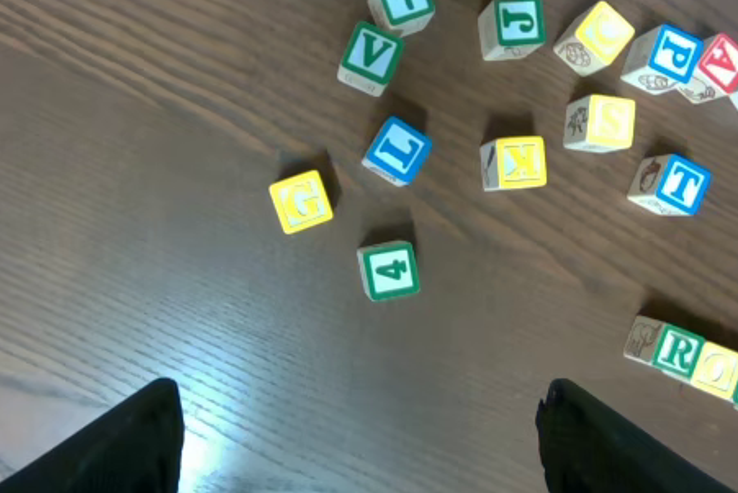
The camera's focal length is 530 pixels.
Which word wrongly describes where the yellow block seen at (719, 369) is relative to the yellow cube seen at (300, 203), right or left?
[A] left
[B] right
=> [A] left
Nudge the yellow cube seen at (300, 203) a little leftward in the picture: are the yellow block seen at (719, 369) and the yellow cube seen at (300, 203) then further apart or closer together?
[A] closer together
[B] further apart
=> [B] further apart
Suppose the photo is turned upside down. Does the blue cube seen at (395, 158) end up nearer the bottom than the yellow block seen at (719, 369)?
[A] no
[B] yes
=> [B] yes
